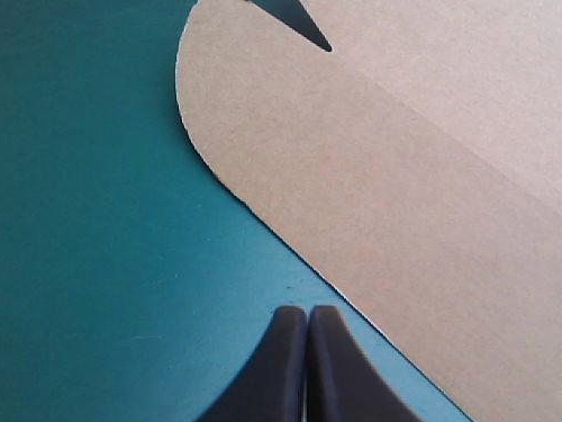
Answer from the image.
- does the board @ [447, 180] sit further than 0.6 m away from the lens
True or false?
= false
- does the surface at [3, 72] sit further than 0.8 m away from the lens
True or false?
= false
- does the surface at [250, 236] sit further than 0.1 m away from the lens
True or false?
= true
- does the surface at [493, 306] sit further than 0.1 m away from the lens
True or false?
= true
